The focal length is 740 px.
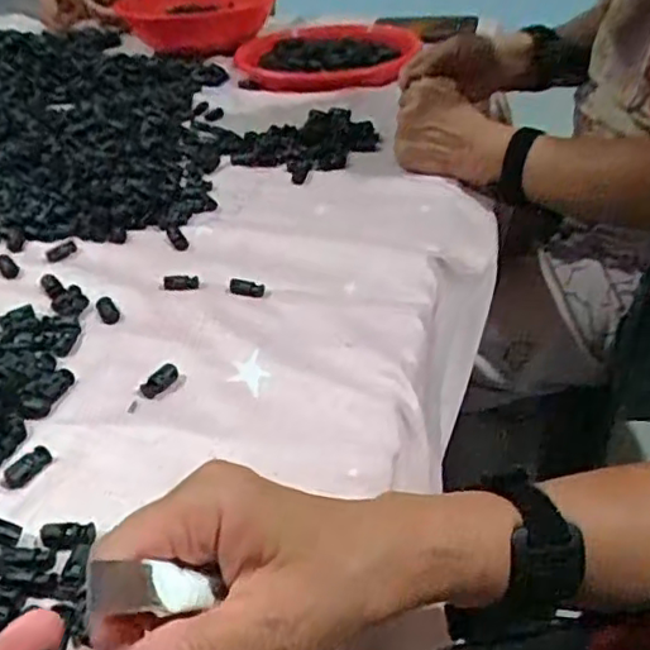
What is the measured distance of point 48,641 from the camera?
0.722 feet

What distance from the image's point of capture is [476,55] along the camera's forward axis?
0.76 metres

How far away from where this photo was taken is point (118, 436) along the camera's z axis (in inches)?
17.78

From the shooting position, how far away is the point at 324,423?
45.4 cm

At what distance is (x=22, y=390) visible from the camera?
0.48 meters

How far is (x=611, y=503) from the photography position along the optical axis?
0.34 metres

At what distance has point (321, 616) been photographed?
0.800 feet

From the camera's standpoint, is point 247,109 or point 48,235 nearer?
point 48,235

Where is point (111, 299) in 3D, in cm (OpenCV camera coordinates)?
(-16.4, -2.0, 56.8)

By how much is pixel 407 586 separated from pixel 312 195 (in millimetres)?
486

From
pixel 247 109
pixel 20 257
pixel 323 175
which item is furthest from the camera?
pixel 247 109

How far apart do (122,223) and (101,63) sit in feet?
1.24

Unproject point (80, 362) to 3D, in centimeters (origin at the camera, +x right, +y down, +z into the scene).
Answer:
(-16.8, 2.6, 50.7)

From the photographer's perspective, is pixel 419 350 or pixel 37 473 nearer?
pixel 37 473

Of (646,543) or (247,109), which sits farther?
(247,109)

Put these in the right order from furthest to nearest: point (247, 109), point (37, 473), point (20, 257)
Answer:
1. point (247, 109)
2. point (20, 257)
3. point (37, 473)

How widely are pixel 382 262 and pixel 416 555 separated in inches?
13.73

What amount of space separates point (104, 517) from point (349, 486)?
0.449 feet

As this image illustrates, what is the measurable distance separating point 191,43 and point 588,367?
2.267 ft

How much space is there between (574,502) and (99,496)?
256 mm

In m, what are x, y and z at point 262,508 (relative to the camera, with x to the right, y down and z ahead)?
(-0.022, 0.064, 0.256)

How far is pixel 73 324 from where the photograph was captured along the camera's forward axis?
0.54 m

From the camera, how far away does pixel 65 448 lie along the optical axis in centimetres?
44.2
